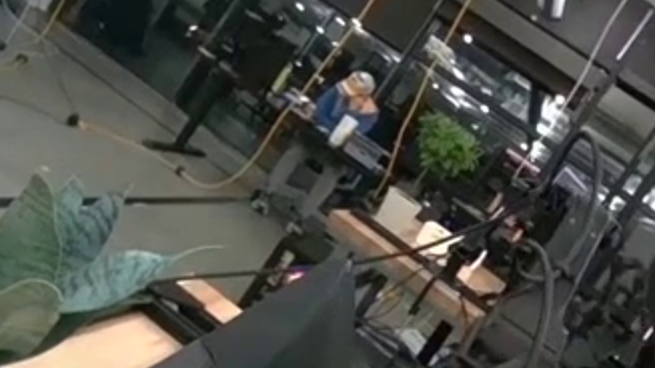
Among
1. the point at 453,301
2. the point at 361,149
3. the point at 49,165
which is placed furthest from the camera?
the point at 361,149

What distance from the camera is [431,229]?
7.648 feet

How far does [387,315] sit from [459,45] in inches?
95.41

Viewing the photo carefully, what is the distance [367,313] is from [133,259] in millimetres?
2541

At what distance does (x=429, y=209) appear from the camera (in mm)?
2425

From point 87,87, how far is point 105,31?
494mm

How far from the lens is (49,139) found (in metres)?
3.721

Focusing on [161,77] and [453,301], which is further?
[161,77]

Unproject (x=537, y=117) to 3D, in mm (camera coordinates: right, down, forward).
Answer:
(1509, -482, 4476)

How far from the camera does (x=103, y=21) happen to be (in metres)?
5.099

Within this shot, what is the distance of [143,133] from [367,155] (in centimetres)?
168.0

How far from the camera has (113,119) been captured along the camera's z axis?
4611mm

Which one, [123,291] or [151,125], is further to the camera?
[151,125]

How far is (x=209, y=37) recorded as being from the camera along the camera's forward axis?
15.567 feet

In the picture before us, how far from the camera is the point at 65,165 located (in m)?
3.533

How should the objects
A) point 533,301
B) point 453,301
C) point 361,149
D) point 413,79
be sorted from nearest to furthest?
point 533,301 < point 453,301 < point 361,149 < point 413,79

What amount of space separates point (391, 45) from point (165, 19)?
1.679 meters

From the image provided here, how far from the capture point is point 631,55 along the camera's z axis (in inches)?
170.96

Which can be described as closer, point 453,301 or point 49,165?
point 453,301

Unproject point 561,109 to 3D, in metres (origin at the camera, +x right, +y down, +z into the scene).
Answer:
(1.680, -0.539, 4.445)

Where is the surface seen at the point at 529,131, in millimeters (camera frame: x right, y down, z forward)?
(1450, -380, 4478)

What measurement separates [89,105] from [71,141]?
2.569 ft

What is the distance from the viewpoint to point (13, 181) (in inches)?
120.11
